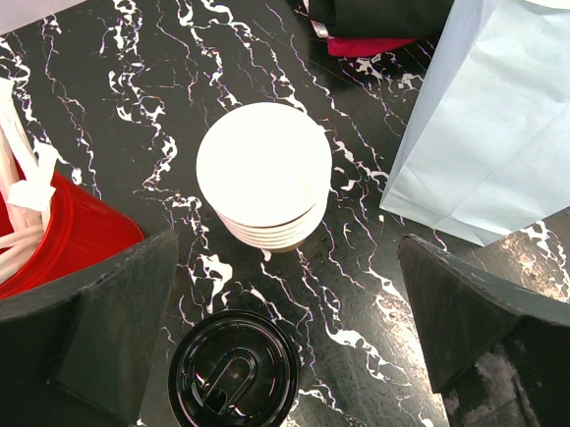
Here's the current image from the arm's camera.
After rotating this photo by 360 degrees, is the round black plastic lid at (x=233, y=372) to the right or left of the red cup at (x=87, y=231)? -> Right
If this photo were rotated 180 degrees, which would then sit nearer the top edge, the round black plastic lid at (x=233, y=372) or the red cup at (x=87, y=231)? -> The round black plastic lid
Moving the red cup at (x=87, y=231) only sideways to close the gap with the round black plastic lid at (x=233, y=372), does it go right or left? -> Right
